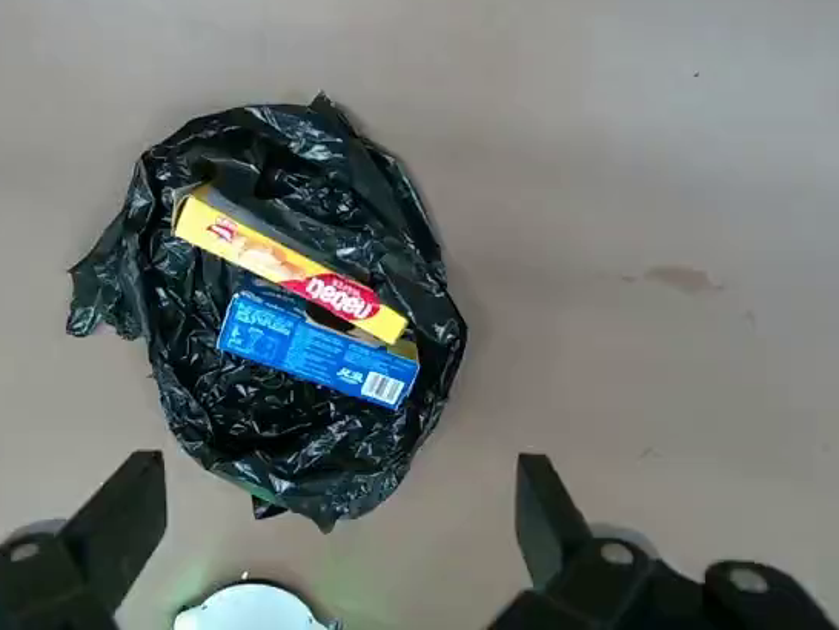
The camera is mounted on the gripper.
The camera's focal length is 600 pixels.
1. From the camera, how far is the bag @ 320,454? Reply in plain English.
From the viewpoint of this photo, the bag @ 320,454 is 57.0 centimetres away.
2. How far across, left or right, is the bag @ 320,454 from the jaws? Reply in plain English.
Lining my fingers up with the bag @ 320,454 takes a sideways move of 5.2 centimetres left.
